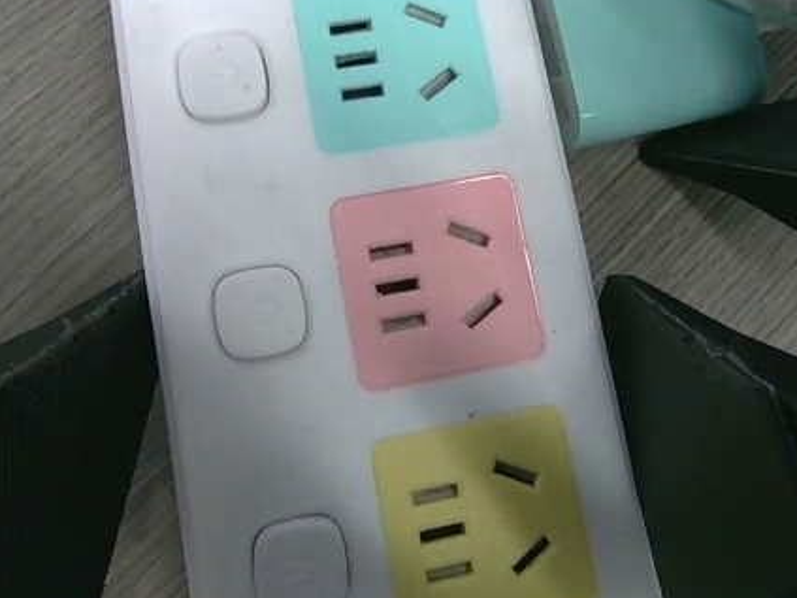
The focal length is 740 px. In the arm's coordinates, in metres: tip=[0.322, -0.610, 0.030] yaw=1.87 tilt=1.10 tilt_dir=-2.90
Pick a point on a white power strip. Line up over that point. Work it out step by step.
White power strip: pixel (402, 472)
Spot straight below the gripper: (390, 289)
Offset right in the image ≈ -0.001 m
Offset up in the image ≈ -0.032 m
Image right, in the arm's axes = (cos(yaw), sin(yaw)) = (cos(1.87), sin(1.87)) = (-0.295, 0.956)
Image up, in the arm's axes = (-sin(yaw), cos(yaw)) = (-0.956, -0.295)
Move = offset right * image right + offset up * image up = -0.001 * (-0.295, 0.956) + (-0.032) * (-0.956, -0.295) = (0.031, 0.008) m
Target = tip + move = (0.322, -0.610) + (0.031, 0.008) = (0.353, -0.602) m
Distance to move = sqrt(0.031^2 + 0.008^2) = 0.032 m
Lined up before the move (within 0.02 m)? 0.032 >= 0.02, so no
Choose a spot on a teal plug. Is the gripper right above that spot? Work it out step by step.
Teal plug: pixel (645, 53)
Spot straight below the gripper: (390, 289)
Offset right in the image ≈ 0.047 m
Offset up in the image ≈ 0.043 m
Image right, in the arm's axes = (cos(yaw), sin(yaw)) = (cos(1.87), sin(1.87)) = (-0.295, 0.956)
Image up, in the arm's axes = (-sin(yaw), cos(yaw)) = (-0.956, -0.295)
Move = offset right * image right + offset up * image up = 0.047 * (-0.295, 0.956) + 0.043 * (-0.956, -0.295) = (-0.055, 0.032) m
Target = tip + move = (0.322, -0.610) + (-0.055, 0.032) = (0.267, -0.578) m
Distance to move = sqrt((-0.055)^2 + 0.032^2) = 0.064 m
Lined up (within 0.02 m)? 0.064 >= 0.02, so no
